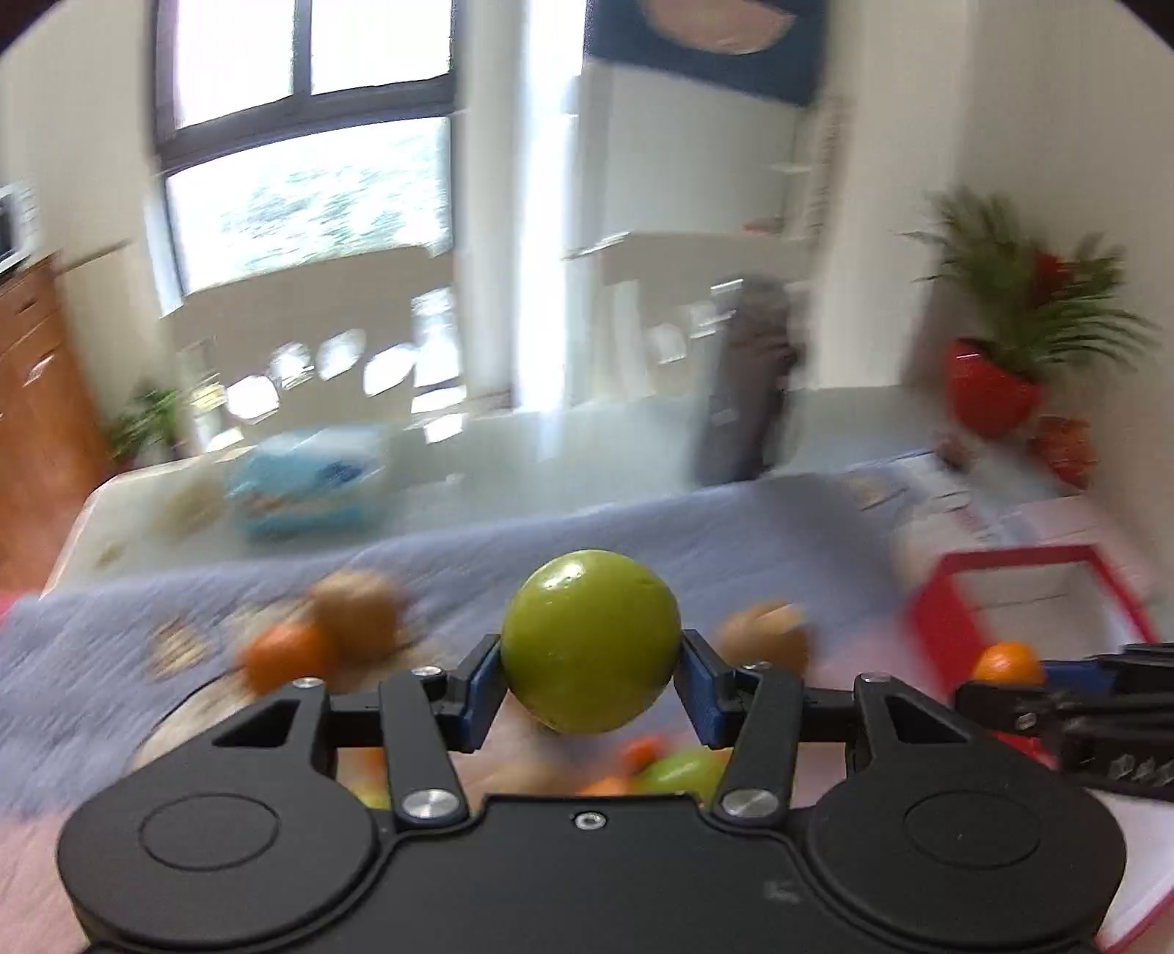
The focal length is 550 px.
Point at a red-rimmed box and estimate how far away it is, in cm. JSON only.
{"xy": [1037, 581], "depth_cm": 34.8}
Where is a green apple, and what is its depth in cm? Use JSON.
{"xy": [593, 627], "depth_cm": 12.0}
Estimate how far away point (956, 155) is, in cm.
48.6
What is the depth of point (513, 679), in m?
0.128
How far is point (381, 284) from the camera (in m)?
0.545
